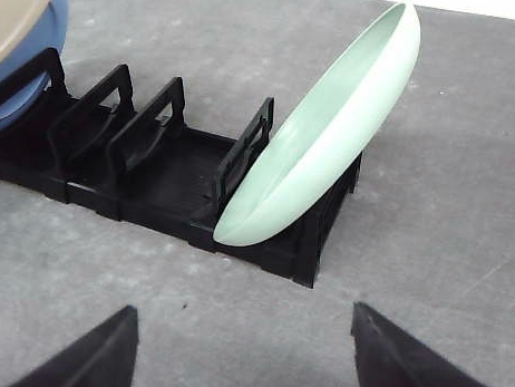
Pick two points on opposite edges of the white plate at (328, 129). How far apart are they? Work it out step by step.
True span: about 16.3 cm
Edges: (234, 245), (417, 20)
Apparent span = sqrt((417 - 234)^2 + (245 - 20)^2) = 290 px
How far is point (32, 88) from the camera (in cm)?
47.9
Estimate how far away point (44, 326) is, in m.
0.351
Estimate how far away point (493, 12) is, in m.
0.636
